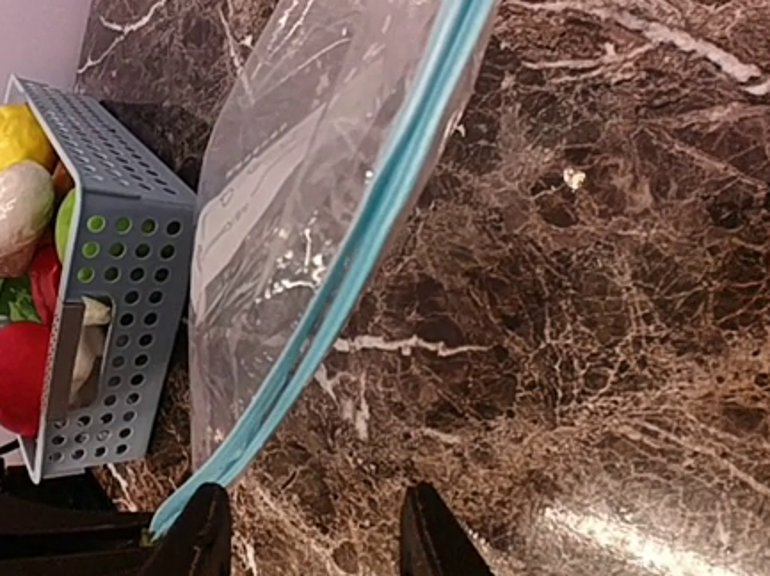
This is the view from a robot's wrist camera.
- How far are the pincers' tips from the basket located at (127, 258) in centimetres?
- 24.6 centimetres
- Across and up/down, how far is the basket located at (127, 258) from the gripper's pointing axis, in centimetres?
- left: 10.2 centimetres and down: 7.7 centimetres
